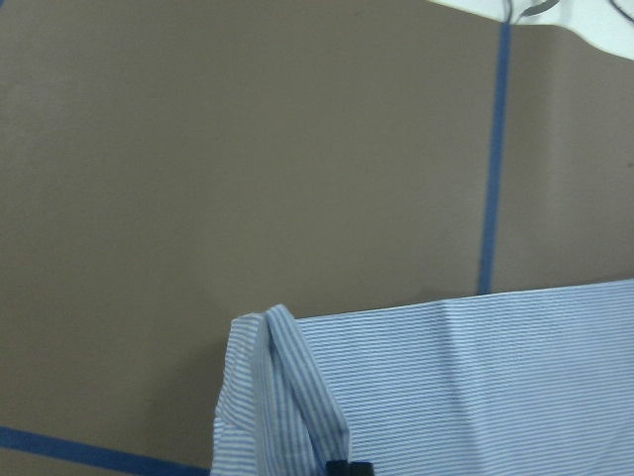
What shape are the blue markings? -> They are long, narrow strips.
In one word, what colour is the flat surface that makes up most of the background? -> Brown
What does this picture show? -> A pale, finely ribbed piece of fabric with a raised fold lies on a flat surface marked with blue lines.
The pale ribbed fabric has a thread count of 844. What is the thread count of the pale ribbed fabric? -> Its thread count is 844.
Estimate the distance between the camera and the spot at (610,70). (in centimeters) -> 41.8 centimeters
